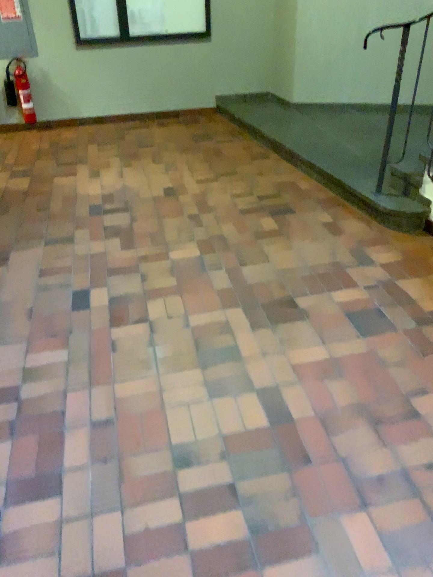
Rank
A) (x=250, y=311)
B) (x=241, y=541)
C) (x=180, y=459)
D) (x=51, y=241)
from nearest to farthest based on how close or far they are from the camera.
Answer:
(x=241, y=541), (x=180, y=459), (x=250, y=311), (x=51, y=241)

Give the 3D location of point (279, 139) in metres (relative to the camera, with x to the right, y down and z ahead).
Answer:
(0.61, -1.35, 4.55)

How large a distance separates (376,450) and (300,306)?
0.93 meters

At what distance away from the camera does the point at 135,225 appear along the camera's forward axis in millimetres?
3398

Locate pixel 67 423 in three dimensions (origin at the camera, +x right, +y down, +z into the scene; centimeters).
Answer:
(-60, 57, 194)

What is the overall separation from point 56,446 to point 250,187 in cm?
264

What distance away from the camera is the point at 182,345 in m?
2.34

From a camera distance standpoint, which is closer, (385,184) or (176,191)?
(385,184)

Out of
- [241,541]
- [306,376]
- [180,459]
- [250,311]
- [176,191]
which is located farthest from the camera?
[176,191]

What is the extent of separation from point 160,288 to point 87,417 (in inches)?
37.4

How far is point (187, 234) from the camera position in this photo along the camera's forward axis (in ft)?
10.7

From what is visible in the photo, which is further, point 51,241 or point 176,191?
point 176,191

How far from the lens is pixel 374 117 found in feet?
15.4

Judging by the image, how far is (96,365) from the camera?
2.22 meters

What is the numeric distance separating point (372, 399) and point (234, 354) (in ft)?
2.10

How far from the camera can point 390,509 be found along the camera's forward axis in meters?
1.60

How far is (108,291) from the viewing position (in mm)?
2730

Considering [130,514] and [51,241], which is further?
[51,241]

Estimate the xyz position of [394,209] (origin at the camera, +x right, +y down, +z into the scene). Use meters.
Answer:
(1.25, -0.51, 3.34)

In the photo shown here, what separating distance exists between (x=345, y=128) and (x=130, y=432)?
371cm

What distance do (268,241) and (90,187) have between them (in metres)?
1.71

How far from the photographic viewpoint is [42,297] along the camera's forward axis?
2693 millimetres

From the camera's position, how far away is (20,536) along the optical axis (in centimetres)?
156
